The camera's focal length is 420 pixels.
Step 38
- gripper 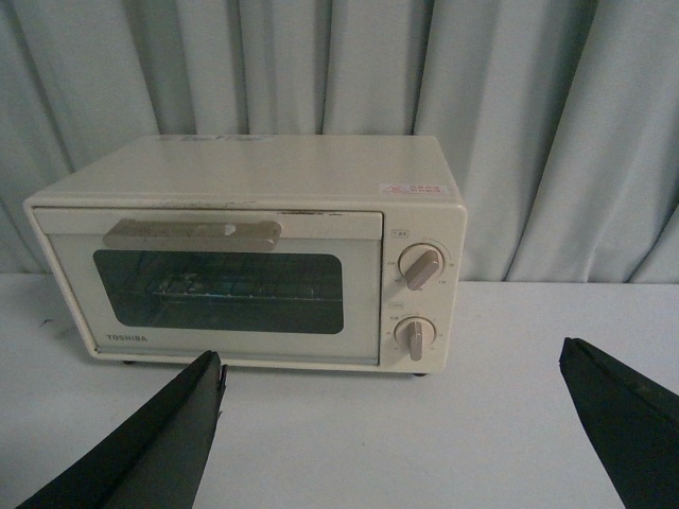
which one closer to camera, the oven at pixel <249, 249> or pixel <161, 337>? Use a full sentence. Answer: Between the oven at pixel <249, 249> and pixel <161, 337>, the one that comes first in depth is the oven at pixel <249, 249>.
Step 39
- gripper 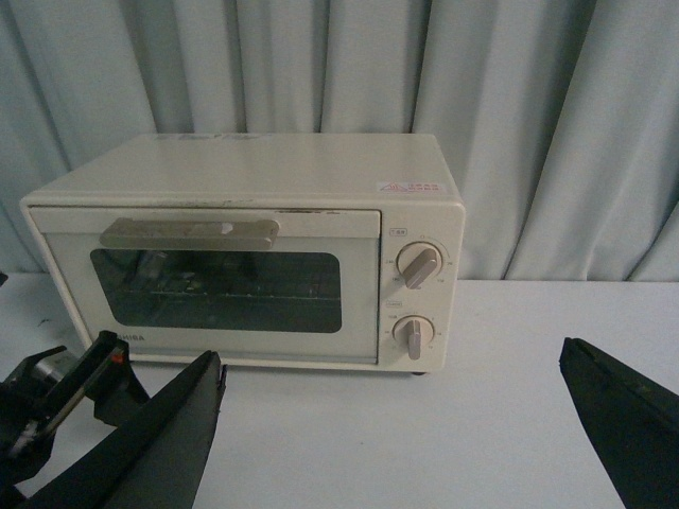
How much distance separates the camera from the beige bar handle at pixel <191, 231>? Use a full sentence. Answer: The z-distance from the camera to the beige bar handle at pixel <191, 231> is 31.6 cm.
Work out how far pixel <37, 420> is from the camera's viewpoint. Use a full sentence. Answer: Relative to the camera, pixel <37, 420> sits at a depth of 25.5 cm.
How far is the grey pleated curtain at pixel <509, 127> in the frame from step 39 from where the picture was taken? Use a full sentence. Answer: The range from the camera to the grey pleated curtain at pixel <509, 127> in the frame from step 39 is 47.8 cm.
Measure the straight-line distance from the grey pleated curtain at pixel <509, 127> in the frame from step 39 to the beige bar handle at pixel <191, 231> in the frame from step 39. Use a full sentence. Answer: The vector from the grey pleated curtain at pixel <509, 127> in the frame from step 39 to the beige bar handle at pixel <191, 231> in the frame from step 39 has a length of 36.8 cm.
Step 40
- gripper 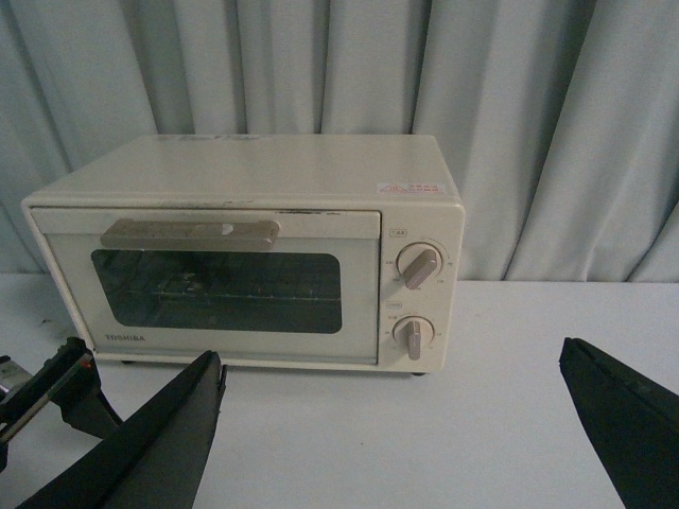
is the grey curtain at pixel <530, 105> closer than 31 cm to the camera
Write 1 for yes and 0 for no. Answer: 0
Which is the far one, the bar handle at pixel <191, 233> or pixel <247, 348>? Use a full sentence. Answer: Between the bar handle at pixel <191, 233> and pixel <247, 348>, the object deeper in the scene is pixel <247, 348>.
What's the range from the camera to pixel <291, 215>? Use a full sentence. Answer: The estimated depth of pixel <291, 215> from the camera is 32.6 cm.
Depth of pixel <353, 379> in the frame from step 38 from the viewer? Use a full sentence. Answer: Measured from the camera, pixel <353, 379> in the frame from step 38 is 44.4 cm away.
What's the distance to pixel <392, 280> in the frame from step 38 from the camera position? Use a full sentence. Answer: Measured from the camera, pixel <392, 280> in the frame from step 38 is 35.2 cm away.
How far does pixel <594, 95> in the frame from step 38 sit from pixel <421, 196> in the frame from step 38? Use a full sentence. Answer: The estimated distance from pixel <594, 95> in the frame from step 38 to pixel <421, 196> in the frame from step 38 is 26.0 cm.
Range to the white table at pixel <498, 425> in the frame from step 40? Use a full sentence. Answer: The depth at the white table at pixel <498, 425> in the frame from step 40 is 39.3 cm.
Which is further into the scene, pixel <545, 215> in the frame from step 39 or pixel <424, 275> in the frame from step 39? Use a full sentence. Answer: Comparing pixel <424, 275> in the frame from step 39 and pixel <545, 215> in the frame from step 39, the more distant object is pixel <545, 215> in the frame from step 39.
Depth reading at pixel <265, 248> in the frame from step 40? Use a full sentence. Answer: Along the camera's viewing axis, pixel <265, 248> in the frame from step 40 is 31.5 cm out.
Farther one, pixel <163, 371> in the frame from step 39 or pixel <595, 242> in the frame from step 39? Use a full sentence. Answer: Of pixel <163, 371> in the frame from step 39 and pixel <595, 242> in the frame from step 39, the one farther from the camera is pixel <595, 242> in the frame from step 39.
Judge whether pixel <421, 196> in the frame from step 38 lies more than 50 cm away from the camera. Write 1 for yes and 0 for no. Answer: 0
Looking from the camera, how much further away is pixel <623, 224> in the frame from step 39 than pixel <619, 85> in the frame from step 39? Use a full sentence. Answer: Relative to pixel <619, 85> in the frame from step 39, pixel <623, 224> in the frame from step 39 is further back by 10.6 cm.
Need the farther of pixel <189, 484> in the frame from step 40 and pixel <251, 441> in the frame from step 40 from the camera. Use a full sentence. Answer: Comparing pixel <251, 441> in the frame from step 40 and pixel <189, 484> in the frame from step 40, the more distant object is pixel <251, 441> in the frame from step 40.
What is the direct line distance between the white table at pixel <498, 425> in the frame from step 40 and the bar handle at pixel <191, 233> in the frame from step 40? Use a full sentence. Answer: A straight line from the white table at pixel <498, 425> in the frame from step 40 to the bar handle at pixel <191, 233> in the frame from step 40 would be 32.2 cm long.
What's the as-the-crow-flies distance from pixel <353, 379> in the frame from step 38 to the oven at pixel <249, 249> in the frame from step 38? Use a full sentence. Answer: Going straight from pixel <353, 379> in the frame from step 38 to the oven at pixel <249, 249> in the frame from step 38 covers 20.2 cm.
